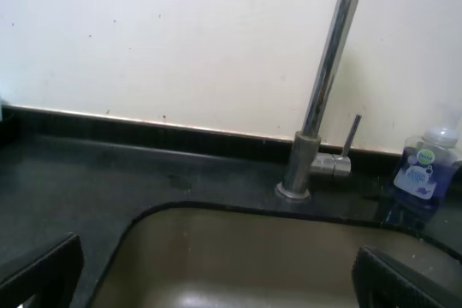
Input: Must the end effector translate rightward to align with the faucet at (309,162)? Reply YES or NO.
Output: YES.
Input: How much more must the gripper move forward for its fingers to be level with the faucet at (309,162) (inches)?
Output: 10.9
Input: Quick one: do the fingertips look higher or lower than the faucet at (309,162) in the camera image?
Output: Lower.
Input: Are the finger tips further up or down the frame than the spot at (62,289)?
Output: Up.
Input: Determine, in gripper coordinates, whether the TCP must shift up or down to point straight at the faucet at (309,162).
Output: down
